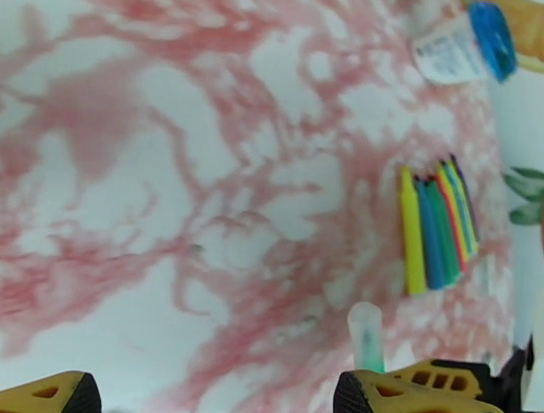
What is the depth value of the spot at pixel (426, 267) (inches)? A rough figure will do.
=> ~16in
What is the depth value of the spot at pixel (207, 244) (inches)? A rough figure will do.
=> ~10in
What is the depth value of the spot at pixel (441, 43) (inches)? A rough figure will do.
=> ~16in
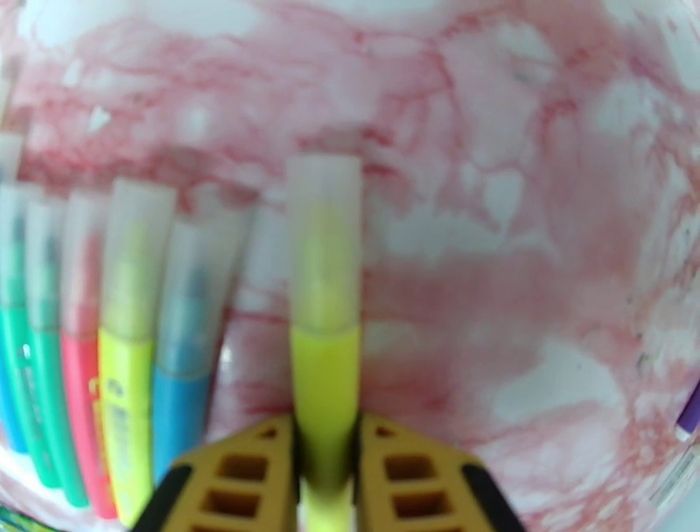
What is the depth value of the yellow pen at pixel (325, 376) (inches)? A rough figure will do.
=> ~3in
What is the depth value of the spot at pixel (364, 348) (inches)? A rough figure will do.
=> ~3in
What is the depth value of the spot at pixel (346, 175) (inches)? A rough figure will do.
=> ~3in
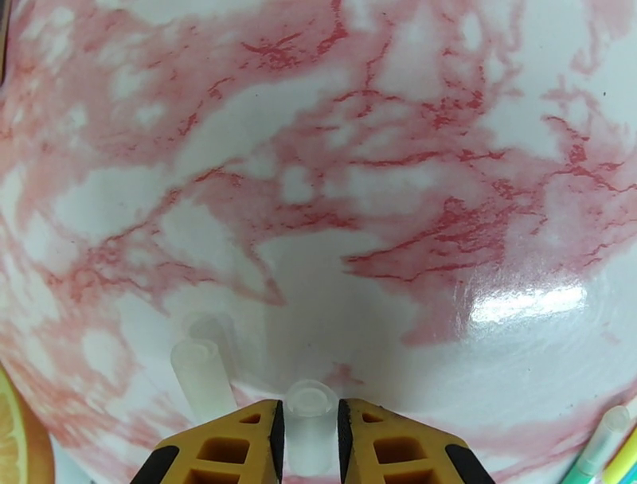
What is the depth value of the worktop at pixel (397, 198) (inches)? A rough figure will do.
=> ~3in
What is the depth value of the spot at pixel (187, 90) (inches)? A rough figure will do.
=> ~3in
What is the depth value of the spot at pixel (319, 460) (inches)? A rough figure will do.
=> ~4in
